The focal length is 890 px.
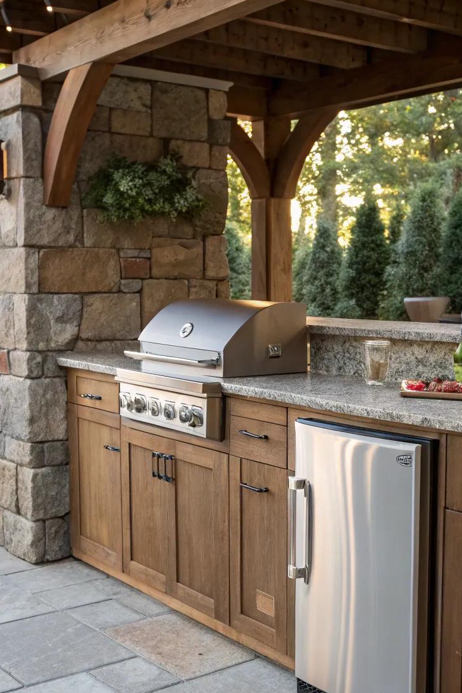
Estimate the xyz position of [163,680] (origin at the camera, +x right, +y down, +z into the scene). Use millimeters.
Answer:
(-221, 1102, 2891)

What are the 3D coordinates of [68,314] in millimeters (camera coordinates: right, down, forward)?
(-767, -152, 4199)

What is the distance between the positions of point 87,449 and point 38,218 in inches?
42.5

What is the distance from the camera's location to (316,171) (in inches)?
622

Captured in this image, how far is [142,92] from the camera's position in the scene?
4.38m

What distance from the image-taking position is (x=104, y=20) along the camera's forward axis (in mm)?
3574

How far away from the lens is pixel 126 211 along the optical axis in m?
4.19

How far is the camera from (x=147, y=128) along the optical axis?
4406 millimetres

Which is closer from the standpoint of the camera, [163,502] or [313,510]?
[313,510]

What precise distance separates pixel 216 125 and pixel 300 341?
1658mm

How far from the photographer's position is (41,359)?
4.13 metres

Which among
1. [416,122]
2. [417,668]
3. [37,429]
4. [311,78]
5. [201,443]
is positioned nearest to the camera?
[417,668]

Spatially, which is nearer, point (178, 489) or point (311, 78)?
point (178, 489)

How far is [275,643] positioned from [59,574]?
56.2 inches

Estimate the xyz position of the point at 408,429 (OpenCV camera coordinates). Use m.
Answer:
(0.49, 0.23, 2.43)

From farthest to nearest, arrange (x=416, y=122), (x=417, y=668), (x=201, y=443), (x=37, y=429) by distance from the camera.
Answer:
1. (x=416, y=122)
2. (x=37, y=429)
3. (x=201, y=443)
4. (x=417, y=668)

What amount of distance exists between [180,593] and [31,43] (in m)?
2.62

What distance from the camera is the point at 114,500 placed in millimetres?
3843

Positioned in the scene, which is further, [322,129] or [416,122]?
[416,122]

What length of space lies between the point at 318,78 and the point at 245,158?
3.23ft

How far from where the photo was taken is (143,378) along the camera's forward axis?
3.45 metres

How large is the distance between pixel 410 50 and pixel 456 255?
578 centimetres

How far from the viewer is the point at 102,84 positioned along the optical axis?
3.80 metres
